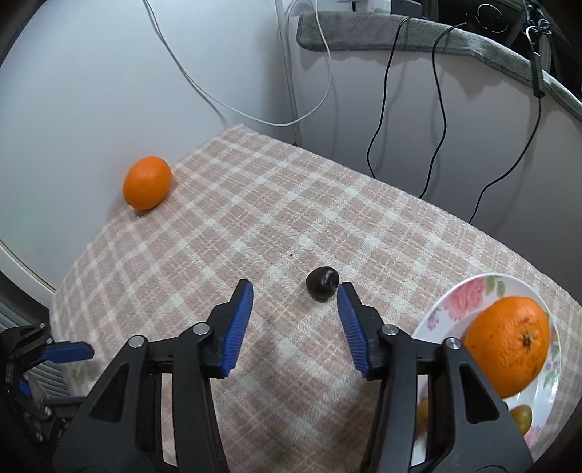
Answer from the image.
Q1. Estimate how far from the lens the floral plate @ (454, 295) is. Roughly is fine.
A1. Relative to the camera, the floral plate @ (454, 295) sits at a depth of 12 cm.

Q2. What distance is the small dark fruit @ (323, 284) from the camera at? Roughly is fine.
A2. From where the picture was taken, the small dark fruit @ (323, 284) is about 15 cm away.

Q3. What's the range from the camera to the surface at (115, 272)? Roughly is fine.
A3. In this image, the depth of the surface at (115, 272) is roughly 20 cm.

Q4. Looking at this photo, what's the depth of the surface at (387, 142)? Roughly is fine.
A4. Along the camera's viewing axis, the surface at (387, 142) is 38 cm out.

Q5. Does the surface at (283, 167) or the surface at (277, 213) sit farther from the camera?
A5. Depth comparison of the surface at (283, 167) and the surface at (277, 213): the farther is the surface at (283, 167).

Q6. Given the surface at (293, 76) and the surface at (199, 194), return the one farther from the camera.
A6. When the surface at (293, 76) and the surface at (199, 194) are compared by camera distance, the farther is the surface at (293, 76).

